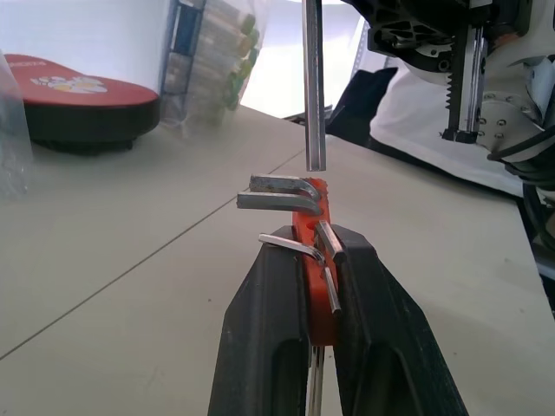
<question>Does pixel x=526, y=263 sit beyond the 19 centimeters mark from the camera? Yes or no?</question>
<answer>yes</answer>
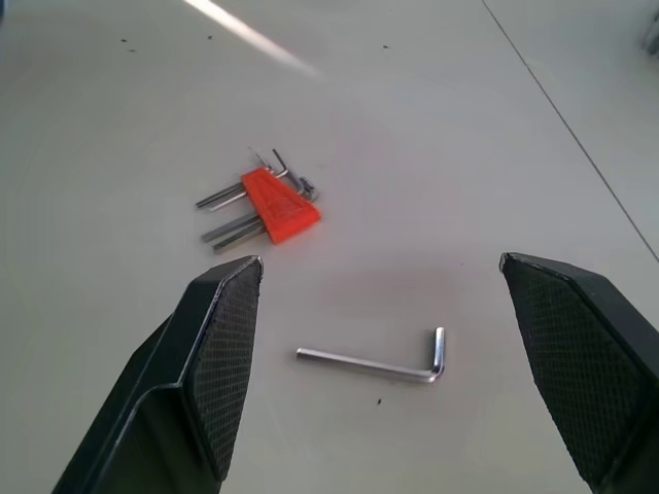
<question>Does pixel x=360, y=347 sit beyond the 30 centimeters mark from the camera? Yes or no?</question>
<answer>no</answer>
